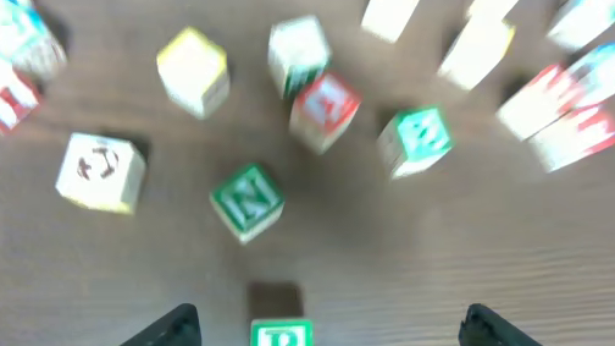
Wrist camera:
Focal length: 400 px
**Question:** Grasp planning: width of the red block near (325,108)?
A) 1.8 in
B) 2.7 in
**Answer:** A

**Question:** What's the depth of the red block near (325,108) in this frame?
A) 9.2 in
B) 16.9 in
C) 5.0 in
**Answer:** A

